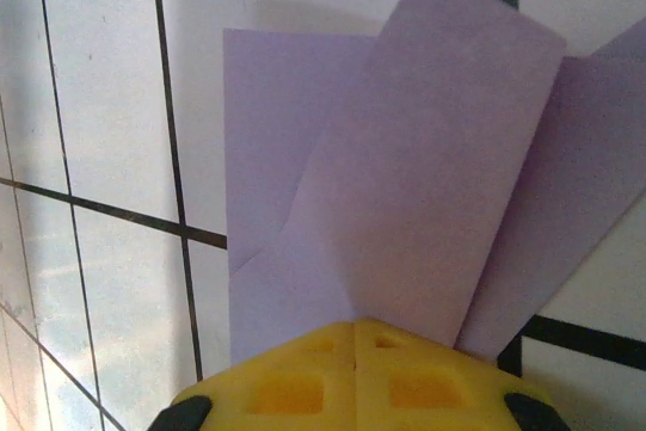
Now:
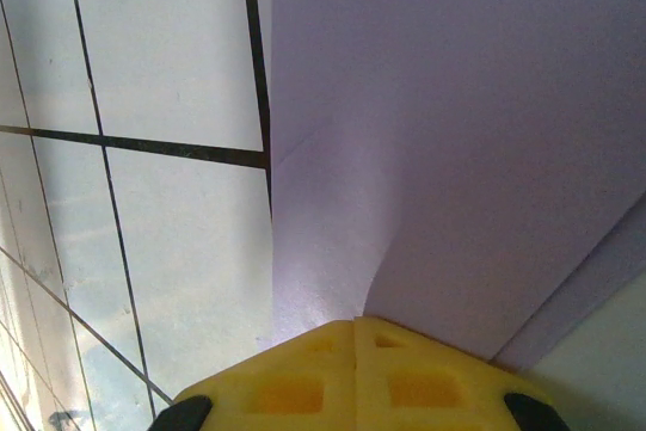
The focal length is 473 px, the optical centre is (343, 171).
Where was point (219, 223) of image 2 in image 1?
[152, 274]
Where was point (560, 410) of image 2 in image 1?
on the gripper
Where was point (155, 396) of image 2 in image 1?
[108, 425]
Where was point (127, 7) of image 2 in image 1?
[91, 101]
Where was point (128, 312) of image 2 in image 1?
[87, 345]
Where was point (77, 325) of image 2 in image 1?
[45, 358]
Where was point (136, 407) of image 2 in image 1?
out of view
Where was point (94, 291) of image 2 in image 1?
[61, 327]
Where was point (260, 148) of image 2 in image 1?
[177, 221]
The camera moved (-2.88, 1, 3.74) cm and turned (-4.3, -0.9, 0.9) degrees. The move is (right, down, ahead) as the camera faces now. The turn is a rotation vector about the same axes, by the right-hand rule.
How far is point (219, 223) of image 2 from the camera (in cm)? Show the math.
In image 1: (152, 274)
Lens distortion: small
With the camera's turn undone = (152, 274) rotated by (4.3, 0.9, -0.9) degrees = (164, 240)
Shift in x = 164 − 219 = -55 px
Pixels from centre = 164 − 343 = -179 px
Depth = (focal length × move right − pixels from centre × move ahead) / shift = (473 × (-2.88) − (-179) × 3.74) / (-55) = (-1362.24 − (-669.46)) / (-55) = -692.78 / (-55) = 12.6 cm
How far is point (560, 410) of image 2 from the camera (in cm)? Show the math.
In image 1: it moves with the camera, so can't triangulate
Depth ≈ 6.8 cm
